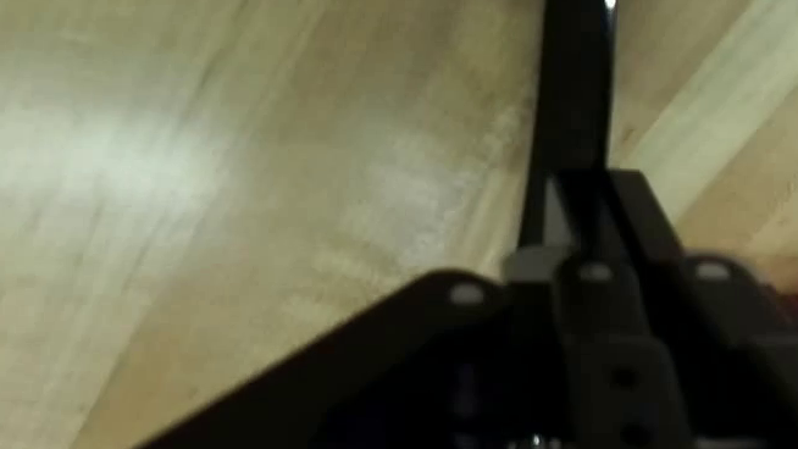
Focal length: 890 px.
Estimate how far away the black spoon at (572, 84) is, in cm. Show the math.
Physical span ≈ 1.4 cm
Edges: (538, 81), (612, 88)
Span in the image = √((612 - 538)² + (88 - 81)²) = 74 px
Depth = focal length · physical span / span in the image = 890 · 1.4 / 74 = 16.8 cm
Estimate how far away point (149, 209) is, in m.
0.17
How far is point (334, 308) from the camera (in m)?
0.20
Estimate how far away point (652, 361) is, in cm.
9.8
